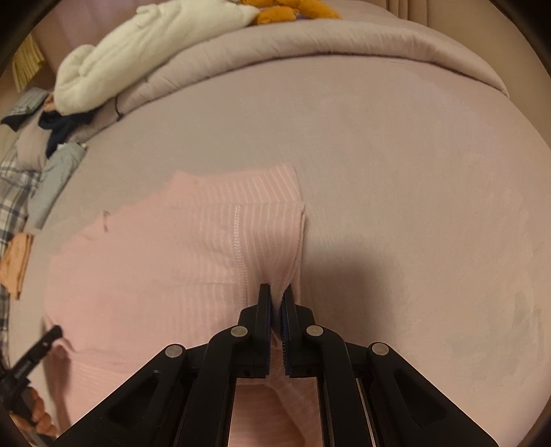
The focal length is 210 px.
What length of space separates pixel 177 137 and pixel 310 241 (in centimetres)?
22.6

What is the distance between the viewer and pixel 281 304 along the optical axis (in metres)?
0.109

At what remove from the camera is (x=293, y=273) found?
0.416 feet

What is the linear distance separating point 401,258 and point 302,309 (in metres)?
0.082

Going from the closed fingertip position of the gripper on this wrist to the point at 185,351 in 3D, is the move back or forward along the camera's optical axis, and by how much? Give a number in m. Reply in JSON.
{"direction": "back", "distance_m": 0.064}

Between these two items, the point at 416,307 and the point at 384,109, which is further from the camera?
the point at 384,109

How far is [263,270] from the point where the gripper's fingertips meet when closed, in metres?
0.018

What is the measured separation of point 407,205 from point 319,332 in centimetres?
12.4

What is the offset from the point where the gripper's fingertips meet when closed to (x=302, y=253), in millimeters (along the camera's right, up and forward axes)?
(17, 25, 11)

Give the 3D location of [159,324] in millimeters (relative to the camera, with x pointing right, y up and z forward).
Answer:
(-82, -62, 126)

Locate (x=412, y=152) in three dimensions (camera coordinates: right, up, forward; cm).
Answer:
(13.2, 8.1, 16.2)

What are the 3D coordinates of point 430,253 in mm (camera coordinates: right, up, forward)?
(110, -12, 121)

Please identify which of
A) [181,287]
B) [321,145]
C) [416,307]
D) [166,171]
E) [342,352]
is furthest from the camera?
[166,171]

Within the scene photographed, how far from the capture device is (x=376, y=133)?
17.9 centimetres

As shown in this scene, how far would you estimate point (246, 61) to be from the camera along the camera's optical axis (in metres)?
0.301

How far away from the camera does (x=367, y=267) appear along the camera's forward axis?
12.8 centimetres

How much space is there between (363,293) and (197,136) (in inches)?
9.52

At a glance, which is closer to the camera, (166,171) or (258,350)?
(258,350)

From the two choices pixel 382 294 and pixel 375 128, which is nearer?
pixel 382 294

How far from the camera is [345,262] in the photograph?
13.2 centimetres

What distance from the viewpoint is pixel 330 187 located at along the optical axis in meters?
0.160

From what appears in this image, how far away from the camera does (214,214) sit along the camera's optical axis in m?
0.156

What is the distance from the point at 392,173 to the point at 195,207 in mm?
167

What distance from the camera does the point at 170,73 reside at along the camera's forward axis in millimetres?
303

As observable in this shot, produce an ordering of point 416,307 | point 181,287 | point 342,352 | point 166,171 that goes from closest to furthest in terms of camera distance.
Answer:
point 342,352, point 416,307, point 181,287, point 166,171

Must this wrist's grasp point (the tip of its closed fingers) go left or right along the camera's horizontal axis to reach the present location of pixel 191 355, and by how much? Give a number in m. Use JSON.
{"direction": "left", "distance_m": 0.033}

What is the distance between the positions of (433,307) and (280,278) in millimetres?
104
